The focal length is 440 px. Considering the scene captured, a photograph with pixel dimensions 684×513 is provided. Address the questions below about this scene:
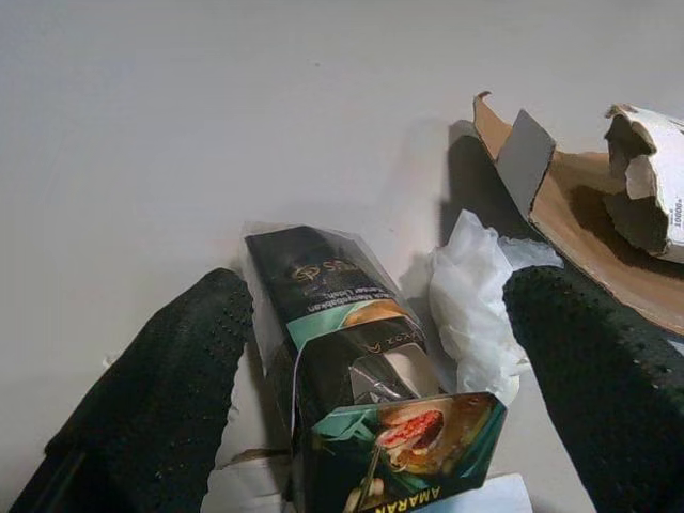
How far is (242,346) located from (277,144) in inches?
6.48

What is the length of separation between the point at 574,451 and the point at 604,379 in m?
0.01

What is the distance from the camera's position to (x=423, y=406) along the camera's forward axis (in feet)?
0.35

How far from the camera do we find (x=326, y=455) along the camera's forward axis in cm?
10.2

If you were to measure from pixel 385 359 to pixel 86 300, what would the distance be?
11.6cm

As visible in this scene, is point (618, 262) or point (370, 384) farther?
point (618, 262)

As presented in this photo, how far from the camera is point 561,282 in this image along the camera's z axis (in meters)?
0.09

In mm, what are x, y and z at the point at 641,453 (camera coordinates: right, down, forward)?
(42, 28, 62)

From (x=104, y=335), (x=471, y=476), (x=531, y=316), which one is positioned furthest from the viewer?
(x=104, y=335)

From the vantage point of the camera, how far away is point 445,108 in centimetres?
28.7

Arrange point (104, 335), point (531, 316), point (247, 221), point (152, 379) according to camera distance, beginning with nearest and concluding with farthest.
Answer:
point (152, 379) < point (531, 316) < point (104, 335) < point (247, 221)

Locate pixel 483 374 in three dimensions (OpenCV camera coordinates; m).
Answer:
(0.046, 0.039, 0.145)

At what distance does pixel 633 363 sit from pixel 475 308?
3.30 inches

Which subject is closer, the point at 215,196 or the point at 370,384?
the point at 370,384

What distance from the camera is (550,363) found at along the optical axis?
0.274 ft

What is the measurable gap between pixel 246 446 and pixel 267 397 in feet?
0.06

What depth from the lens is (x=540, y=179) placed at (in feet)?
0.52

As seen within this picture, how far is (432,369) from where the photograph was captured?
0.435 ft

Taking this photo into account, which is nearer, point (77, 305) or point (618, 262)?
point (77, 305)

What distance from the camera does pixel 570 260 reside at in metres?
0.17

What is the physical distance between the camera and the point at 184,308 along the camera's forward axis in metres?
0.08

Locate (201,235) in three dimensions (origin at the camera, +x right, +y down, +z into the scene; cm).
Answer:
(-6.3, -1.0, 19.2)

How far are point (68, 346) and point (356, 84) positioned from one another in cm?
22.7
